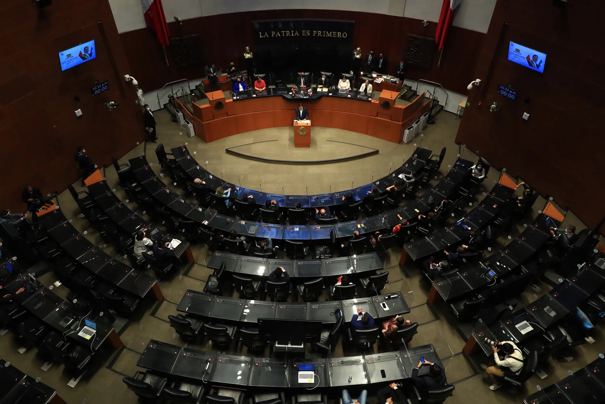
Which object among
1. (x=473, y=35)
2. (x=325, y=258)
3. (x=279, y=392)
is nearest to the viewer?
(x=279, y=392)

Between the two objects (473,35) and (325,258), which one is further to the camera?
(473,35)

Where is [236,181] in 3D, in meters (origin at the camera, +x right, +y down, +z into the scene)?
(-2.57, -0.80, 13.98)

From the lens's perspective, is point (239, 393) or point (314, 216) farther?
point (314, 216)

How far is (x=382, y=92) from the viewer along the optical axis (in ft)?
51.4

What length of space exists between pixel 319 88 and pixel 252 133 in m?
3.78

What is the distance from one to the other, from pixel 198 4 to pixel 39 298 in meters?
14.6

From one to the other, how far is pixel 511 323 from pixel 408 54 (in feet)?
45.7

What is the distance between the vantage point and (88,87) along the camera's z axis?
1307cm

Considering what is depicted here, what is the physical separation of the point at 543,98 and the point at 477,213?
4491mm

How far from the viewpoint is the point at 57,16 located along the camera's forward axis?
449 inches

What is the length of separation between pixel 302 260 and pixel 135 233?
5.00 metres

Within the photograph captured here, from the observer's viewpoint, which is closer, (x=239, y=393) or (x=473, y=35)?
(x=239, y=393)

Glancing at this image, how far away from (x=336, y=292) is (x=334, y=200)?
3.55 meters

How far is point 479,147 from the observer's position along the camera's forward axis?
48.7 ft

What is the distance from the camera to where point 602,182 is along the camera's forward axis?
10508 mm

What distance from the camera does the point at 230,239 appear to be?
10383 mm

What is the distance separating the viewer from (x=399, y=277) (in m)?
10.3

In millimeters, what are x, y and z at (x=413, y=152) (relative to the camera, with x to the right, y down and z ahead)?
(4431, -1949, 14305)

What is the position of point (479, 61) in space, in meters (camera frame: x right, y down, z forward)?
(6.73, -5.35, 13.71)

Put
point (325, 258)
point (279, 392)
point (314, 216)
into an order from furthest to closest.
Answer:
1. point (314, 216)
2. point (325, 258)
3. point (279, 392)

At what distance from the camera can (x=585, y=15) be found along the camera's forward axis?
9.88 m

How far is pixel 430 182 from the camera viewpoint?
13875mm
